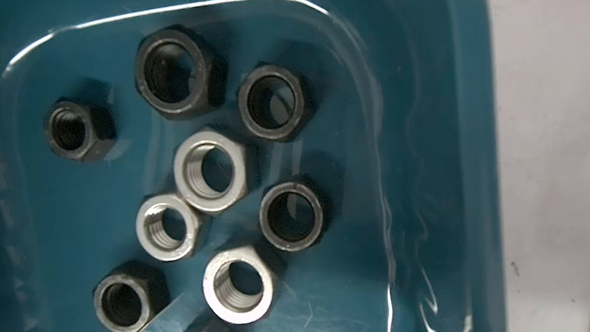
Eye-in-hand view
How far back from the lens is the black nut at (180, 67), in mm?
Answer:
119 mm
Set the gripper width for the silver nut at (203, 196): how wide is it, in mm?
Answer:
23 mm
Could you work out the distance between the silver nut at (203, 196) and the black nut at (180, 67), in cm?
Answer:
3.8 cm
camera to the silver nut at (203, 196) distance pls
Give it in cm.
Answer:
12.2 cm
